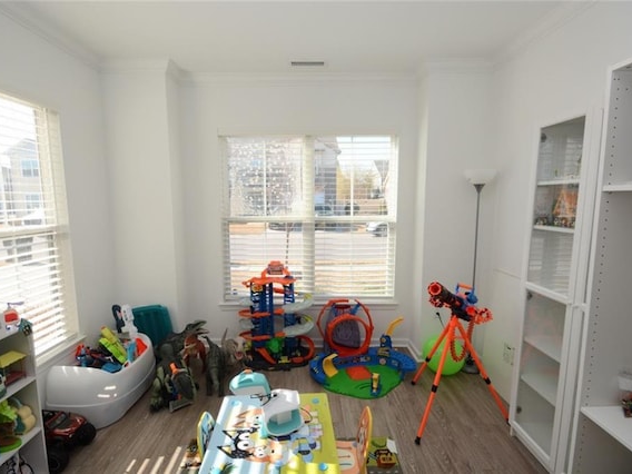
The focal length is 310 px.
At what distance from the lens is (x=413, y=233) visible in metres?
3.24

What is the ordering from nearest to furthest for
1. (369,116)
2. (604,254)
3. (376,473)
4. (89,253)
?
(604,254), (376,473), (89,253), (369,116)

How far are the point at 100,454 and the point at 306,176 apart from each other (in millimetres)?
2682

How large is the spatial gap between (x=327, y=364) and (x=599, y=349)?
195cm

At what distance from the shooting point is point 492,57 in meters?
2.75

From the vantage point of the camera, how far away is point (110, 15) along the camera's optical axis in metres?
2.05

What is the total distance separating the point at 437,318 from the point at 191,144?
9.76 ft

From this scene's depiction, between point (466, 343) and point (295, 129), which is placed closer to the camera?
point (466, 343)

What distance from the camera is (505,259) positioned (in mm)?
2707

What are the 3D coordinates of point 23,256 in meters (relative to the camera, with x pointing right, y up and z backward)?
(-2.04, -0.13, -2.10)

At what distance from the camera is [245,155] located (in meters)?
3.18

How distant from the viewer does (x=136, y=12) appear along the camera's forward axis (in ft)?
6.64

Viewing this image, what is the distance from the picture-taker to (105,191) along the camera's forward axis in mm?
2816

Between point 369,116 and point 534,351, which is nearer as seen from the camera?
point 534,351

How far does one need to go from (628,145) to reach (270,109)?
259 centimetres

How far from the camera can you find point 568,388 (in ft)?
5.62

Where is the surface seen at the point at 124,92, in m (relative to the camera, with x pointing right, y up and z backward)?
(-1.74, 1.31, -2.76)

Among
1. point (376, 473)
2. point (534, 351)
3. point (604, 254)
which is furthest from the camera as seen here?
point (534, 351)

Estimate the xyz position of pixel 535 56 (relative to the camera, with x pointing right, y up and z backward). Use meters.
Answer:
(1.63, 1.35, -2.37)

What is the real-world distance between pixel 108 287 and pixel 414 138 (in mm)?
3277

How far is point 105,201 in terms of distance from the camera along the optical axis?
111 inches

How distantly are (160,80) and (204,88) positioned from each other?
402mm

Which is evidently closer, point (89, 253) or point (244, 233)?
point (89, 253)
